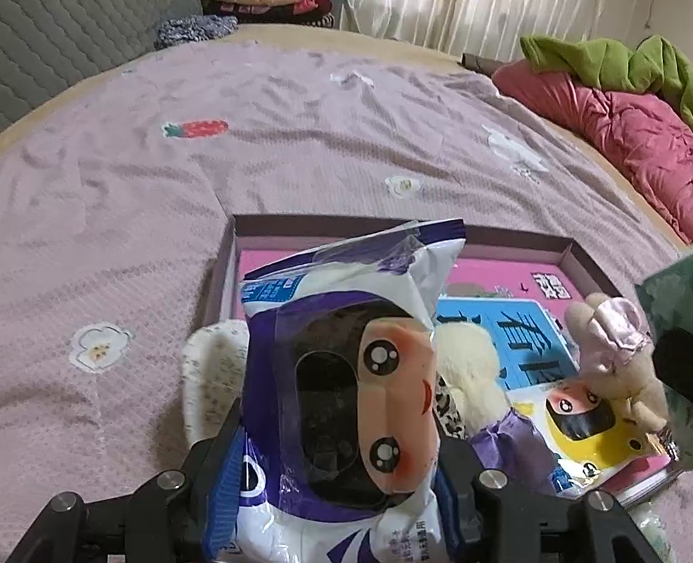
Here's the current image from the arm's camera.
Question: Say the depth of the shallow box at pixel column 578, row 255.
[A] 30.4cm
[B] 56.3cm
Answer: A

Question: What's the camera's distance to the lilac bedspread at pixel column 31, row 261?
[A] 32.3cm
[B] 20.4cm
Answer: B

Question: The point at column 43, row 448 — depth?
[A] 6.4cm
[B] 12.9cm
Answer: B

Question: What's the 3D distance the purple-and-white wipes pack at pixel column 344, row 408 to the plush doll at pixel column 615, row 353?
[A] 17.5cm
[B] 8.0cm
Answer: A

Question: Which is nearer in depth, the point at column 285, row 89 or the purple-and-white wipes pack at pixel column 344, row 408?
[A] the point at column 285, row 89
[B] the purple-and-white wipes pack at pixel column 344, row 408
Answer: B

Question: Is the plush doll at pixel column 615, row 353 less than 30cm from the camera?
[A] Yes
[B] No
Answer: A

